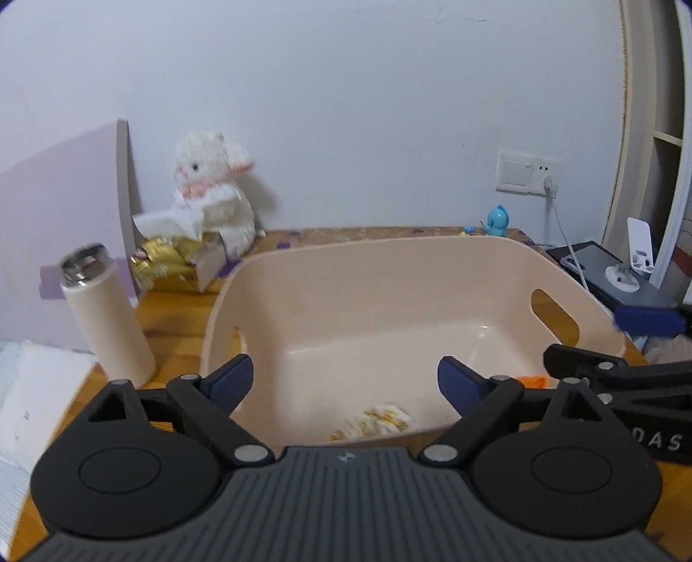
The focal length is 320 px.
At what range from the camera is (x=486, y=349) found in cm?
33.9

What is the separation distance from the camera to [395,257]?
12.60 inches

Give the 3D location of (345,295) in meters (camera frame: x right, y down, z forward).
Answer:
(-0.002, 0.014, 0.330)

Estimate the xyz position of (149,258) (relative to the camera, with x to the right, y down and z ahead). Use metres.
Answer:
(-0.320, -0.038, 0.450)

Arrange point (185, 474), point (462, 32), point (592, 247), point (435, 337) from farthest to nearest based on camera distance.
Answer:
point (592, 247) > point (462, 32) > point (435, 337) > point (185, 474)

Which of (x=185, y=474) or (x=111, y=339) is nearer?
(x=185, y=474)

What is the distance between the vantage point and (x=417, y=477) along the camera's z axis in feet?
0.171

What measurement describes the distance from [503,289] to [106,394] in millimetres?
364

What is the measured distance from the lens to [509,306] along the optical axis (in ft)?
1.098

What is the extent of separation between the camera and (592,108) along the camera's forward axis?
1.694ft

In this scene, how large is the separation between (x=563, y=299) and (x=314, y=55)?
0.558 m

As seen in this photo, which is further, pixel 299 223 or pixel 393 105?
pixel 299 223

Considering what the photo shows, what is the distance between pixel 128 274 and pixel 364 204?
1.703ft

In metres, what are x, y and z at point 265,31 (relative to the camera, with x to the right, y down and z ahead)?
(-0.152, -0.466, 0.451)

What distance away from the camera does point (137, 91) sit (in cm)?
47.6

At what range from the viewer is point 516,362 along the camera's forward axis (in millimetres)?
313

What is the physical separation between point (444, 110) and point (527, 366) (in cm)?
49.2

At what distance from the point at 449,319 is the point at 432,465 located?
0.325 meters

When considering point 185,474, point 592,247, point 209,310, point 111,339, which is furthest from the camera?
point 592,247

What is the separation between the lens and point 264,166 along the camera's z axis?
1.945ft

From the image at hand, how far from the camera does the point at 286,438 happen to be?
0.251m

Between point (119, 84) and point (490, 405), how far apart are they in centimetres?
79.4
